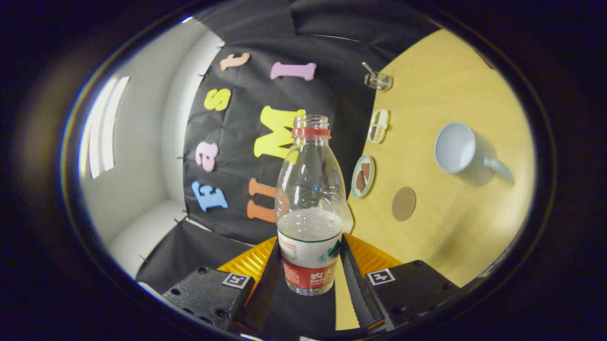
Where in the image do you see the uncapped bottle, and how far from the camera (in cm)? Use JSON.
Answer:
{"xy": [310, 208], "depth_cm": 10.4}

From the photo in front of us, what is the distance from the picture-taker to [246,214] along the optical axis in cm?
105.7

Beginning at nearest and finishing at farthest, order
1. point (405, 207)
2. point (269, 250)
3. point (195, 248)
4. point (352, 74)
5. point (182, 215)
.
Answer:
point (269, 250) → point (405, 207) → point (352, 74) → point (195, 248) → point (182, 215)

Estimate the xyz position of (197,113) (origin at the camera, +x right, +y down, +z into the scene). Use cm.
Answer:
(-95.1, -62.4, 97.6)

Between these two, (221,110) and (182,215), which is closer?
(221,110)

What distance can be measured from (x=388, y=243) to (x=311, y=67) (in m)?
1.091

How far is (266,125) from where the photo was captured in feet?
2.914

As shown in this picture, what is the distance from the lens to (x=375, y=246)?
42.4 cm

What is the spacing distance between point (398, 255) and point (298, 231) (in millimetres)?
349

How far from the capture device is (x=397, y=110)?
0.475 metres

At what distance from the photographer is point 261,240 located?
3.509 ft

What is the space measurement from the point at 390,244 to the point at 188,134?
1.590m

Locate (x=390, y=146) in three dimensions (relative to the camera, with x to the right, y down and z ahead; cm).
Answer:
(30.4, -12.9, 50.8)

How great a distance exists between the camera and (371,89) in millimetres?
721

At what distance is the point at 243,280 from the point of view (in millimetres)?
60

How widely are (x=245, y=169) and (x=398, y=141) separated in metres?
0.902

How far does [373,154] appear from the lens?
64.9 cm

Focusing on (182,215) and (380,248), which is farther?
(182,215)
